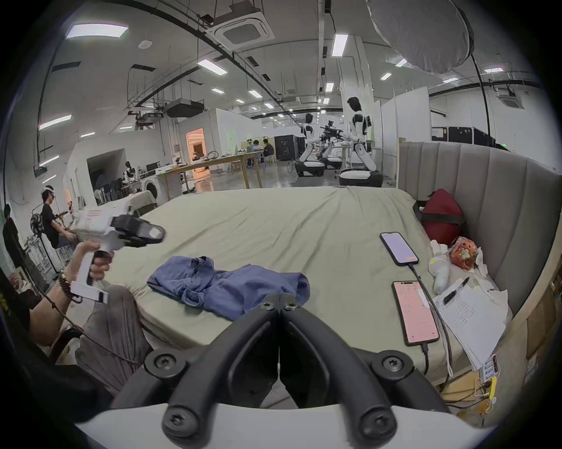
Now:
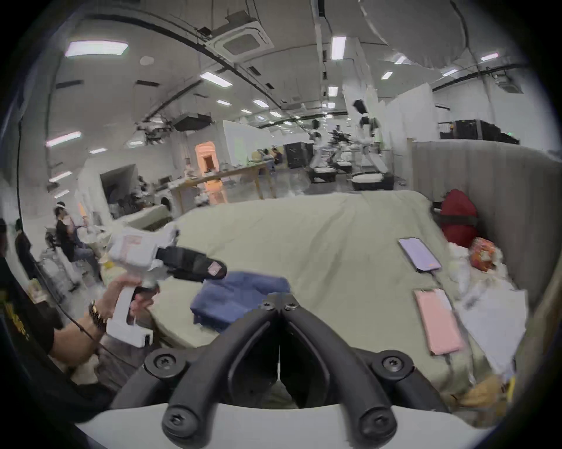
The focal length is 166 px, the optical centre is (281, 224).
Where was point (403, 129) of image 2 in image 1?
[396, 129]
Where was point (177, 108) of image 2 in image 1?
[170, 93]
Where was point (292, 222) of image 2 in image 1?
[275, 212]
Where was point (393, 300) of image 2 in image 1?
[371, 292]
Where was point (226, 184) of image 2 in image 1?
[213, 173]
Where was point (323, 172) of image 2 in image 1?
[312, 166]
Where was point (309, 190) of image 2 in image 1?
[296, 182]
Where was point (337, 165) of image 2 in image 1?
[326, 160]
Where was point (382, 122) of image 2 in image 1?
[375, 121]
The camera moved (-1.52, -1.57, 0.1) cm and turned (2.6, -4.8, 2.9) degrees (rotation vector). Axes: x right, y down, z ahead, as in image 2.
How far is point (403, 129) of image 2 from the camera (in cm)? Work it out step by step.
Match in image 1: (396, 129)
Lens distortion: too large to triangulate
Estimated depth ≈ 225.8 cm
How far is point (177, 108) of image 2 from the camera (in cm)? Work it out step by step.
Match in image 1: (170, 93)
Lens distortion: too large to triangulate
Estimated depth ≈ 565.8 cm
